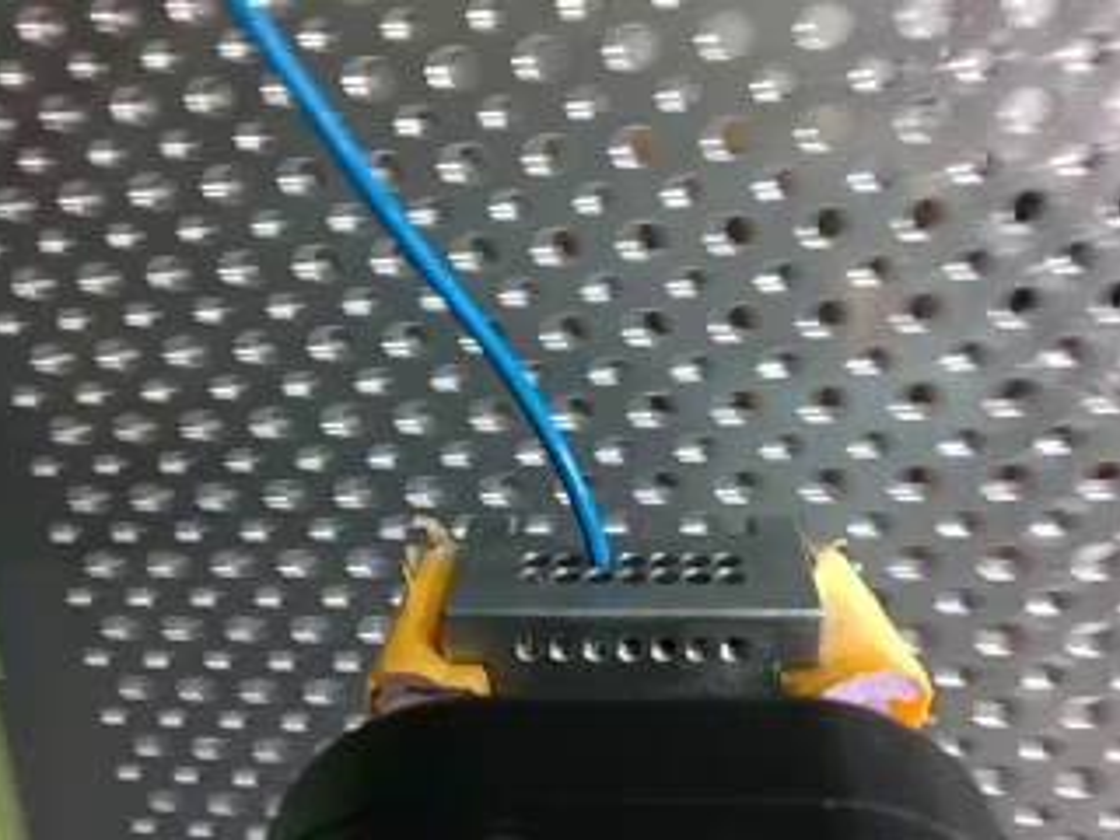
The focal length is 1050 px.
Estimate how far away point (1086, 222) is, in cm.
21.8
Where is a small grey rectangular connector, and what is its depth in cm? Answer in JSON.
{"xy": [687, 621], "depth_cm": 11.8}
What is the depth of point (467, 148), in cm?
23.9
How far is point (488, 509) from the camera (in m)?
0.27
